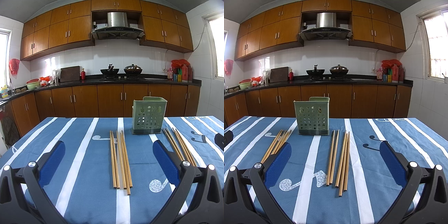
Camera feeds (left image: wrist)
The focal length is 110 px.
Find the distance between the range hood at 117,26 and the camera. Approximately 1.39 m
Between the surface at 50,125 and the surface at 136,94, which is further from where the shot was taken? The surface at 136,94
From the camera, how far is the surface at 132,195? Approximately 0.18 m
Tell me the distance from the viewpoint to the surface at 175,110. Approximately 1.65 m
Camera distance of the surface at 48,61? Approximately 1.86 m
